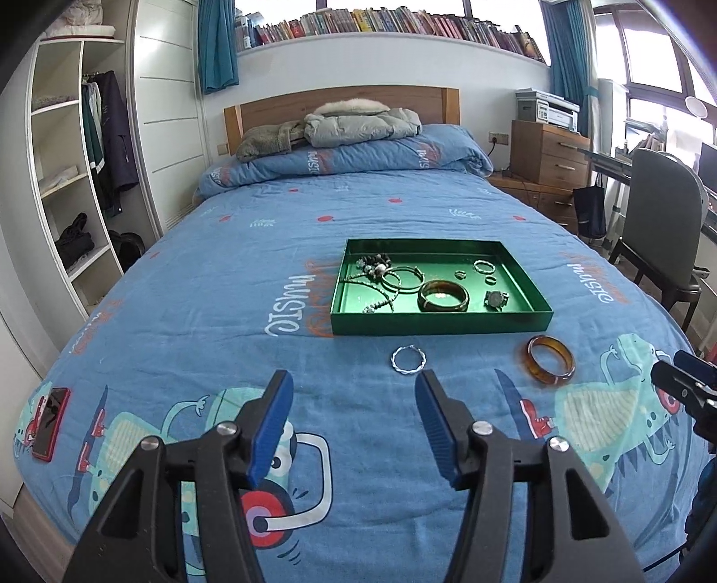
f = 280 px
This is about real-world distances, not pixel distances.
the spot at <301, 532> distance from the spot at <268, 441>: 17 cm
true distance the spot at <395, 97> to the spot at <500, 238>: 142 cm
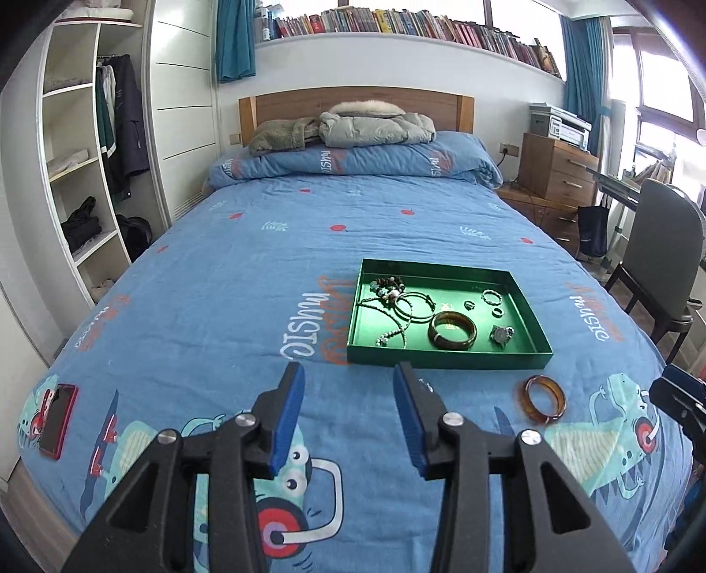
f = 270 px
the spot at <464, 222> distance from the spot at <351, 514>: 79 cm
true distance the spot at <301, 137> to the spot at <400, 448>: 134 cm
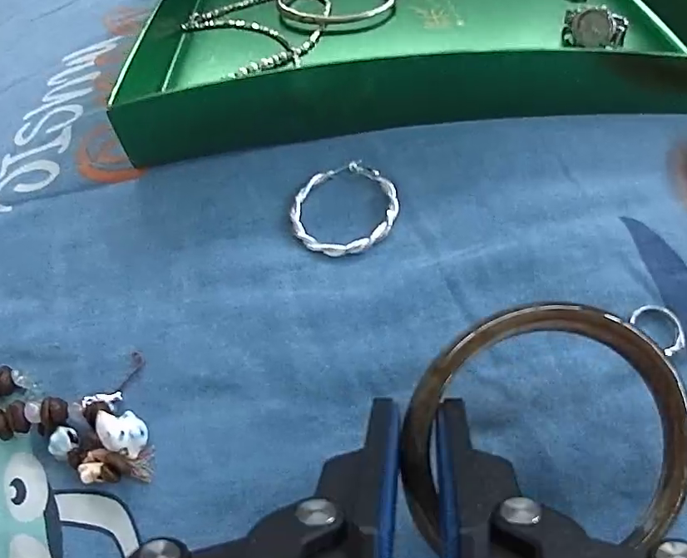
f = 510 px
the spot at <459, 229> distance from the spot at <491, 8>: 17 cm
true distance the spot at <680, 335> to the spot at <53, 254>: 24 cm
